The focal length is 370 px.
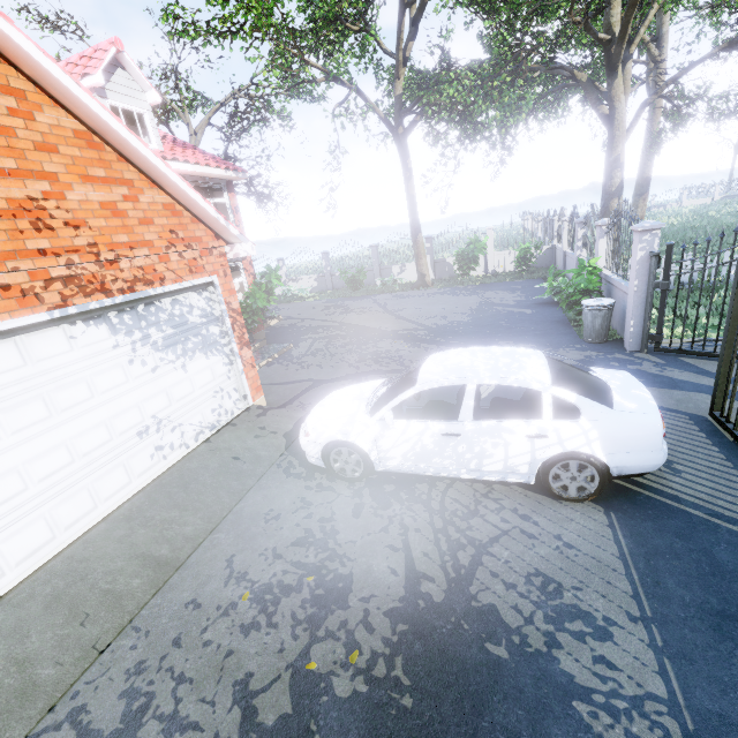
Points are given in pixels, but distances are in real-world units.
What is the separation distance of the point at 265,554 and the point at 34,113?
5495 millimetres

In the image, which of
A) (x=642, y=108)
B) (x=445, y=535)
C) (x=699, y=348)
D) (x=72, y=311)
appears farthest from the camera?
(x=642, y=108)

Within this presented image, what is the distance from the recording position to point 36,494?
4.08m

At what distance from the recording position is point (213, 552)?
429cm

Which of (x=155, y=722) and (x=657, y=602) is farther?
(x=657, y=602)

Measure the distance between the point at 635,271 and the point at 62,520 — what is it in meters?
10.1

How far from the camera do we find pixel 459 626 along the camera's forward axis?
3.10 meters

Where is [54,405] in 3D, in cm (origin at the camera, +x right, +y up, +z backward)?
(-364, -42, -427)

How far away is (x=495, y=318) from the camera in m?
12.0

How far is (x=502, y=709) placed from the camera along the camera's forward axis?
2541 millimetres

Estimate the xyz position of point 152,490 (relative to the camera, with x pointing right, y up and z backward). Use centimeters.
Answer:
(-299, -168, -511)

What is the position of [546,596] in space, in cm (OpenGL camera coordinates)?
(155, -199, -323)

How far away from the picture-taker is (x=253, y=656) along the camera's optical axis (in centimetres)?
312

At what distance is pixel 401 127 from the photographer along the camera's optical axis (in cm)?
1730

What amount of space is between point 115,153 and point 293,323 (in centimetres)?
1136

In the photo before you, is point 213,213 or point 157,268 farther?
point 213,213

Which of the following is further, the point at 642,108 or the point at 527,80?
the point at 642,108

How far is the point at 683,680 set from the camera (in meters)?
2.54

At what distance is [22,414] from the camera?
3.98 metres

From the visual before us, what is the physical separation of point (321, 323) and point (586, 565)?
43.1 ft

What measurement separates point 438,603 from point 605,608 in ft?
4.49

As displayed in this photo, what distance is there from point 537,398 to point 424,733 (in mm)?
3756

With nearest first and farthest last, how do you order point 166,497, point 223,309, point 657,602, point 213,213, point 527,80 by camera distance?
1. point 657,602
2. point 166,497
3. point 213,213
4. point 223,309
5. point 527,80
